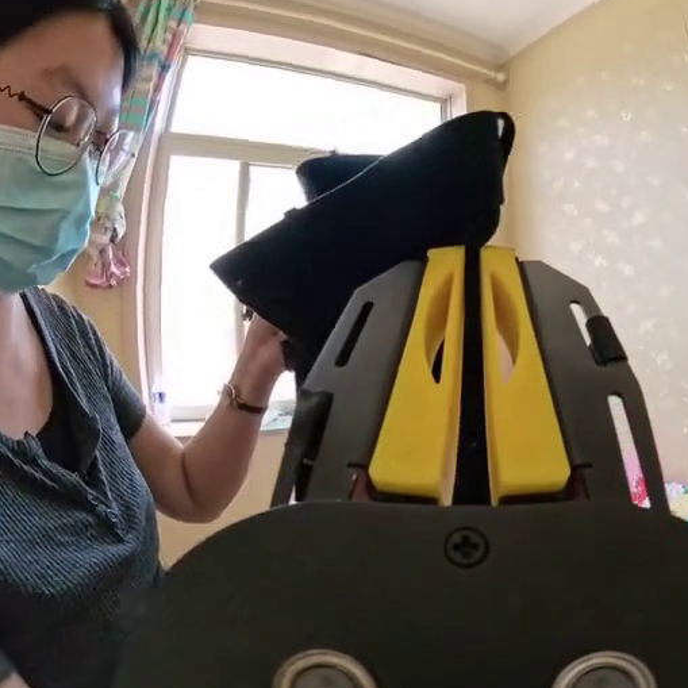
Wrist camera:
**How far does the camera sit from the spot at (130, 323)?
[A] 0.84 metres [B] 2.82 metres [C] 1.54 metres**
[C] 1.54 metres

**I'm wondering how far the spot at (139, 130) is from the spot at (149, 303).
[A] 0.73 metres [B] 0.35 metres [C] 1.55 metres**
[A] 0.73 metres

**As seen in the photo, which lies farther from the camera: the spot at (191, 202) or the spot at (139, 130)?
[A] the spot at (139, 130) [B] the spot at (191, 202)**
[B] the spot at (191, 202)

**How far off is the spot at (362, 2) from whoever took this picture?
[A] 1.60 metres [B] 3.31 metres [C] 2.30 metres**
[A] 1.60 metres

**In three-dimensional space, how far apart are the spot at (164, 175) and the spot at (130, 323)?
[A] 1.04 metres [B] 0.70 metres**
[B] 0.70 metres

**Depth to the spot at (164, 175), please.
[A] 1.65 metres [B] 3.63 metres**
[A] 1.65 metres

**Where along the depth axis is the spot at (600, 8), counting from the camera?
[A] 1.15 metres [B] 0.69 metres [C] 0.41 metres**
[A] 1.15 metres

